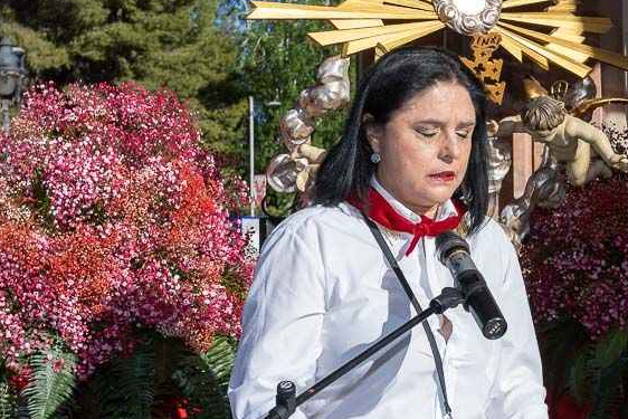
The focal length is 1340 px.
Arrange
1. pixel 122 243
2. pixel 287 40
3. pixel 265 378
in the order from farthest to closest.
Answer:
1. pixel 287 40
2. pixel 122 243
3. pixel 265 378

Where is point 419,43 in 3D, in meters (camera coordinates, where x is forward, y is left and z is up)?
(5.47, -0.43, 0.68)

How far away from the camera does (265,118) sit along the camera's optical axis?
101 ft

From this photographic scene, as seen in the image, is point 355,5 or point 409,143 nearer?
point 409,143

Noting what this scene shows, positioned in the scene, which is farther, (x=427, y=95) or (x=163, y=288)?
(x=163, y=288)

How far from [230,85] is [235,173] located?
26.2m

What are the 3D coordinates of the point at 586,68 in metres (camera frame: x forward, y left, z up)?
(5.45, -1.12, 0.58)

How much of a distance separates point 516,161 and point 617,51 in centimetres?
70

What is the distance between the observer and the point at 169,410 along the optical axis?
12.7 ft

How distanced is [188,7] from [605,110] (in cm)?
2465

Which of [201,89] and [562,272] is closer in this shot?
[562,272]

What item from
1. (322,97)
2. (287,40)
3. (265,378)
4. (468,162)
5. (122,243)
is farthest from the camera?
(287,40)

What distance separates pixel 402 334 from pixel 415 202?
1.25 feet

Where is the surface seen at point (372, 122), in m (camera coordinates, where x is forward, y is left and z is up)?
(2.55, -0.11, 0.17)

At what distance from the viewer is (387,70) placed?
2494 mm

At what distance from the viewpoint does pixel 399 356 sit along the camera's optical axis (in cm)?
238

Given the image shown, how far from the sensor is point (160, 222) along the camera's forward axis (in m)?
3.81

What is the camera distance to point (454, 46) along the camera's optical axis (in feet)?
18.4

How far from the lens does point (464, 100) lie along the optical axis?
245 centimetres

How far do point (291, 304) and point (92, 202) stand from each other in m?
1.50

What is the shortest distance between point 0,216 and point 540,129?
2182mm

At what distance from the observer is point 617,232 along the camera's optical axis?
161 inches

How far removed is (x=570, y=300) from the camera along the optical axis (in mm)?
4148
